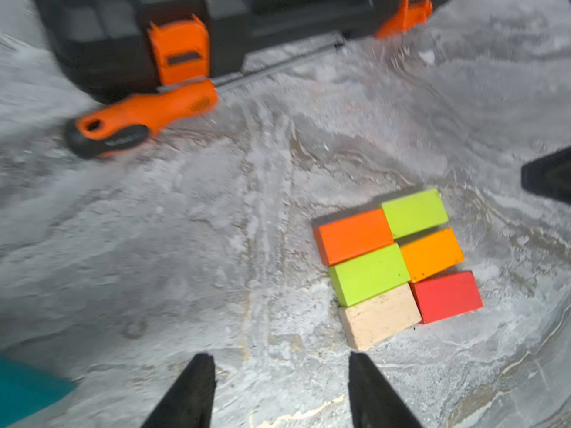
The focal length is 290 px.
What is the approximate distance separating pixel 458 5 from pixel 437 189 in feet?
0.808

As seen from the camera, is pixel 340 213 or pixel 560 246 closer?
pixel 340 213

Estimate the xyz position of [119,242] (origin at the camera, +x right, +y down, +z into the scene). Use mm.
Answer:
(-116, 18, 203)

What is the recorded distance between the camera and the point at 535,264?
28.8cm

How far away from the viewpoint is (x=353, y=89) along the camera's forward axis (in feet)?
0.922

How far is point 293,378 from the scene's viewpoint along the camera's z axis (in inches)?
8.37

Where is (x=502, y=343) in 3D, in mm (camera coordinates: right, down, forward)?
(189, 105, 260)

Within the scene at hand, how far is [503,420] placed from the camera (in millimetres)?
244

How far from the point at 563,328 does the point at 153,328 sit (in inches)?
14.15

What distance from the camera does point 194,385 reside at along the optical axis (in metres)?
0.079

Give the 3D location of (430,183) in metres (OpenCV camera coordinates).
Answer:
(0.138, -0.028, 0.278)

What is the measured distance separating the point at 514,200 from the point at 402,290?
16.9 centimetres

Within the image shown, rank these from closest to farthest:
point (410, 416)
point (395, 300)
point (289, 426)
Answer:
point (410, 416) < point (289, 426) < point (395, 300)

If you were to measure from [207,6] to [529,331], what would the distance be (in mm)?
361

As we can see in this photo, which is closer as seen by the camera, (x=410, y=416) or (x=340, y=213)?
(x=410, y=416)

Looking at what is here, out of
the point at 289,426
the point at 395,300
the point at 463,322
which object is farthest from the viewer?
the point at 463,322

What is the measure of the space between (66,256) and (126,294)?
0.046m

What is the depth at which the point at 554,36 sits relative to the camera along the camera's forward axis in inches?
15.06

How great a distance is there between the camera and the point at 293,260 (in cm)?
23.1

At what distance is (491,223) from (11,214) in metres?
0.393

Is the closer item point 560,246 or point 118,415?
point 118,415

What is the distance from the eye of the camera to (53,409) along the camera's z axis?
0.175m

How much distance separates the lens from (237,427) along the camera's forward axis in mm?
197
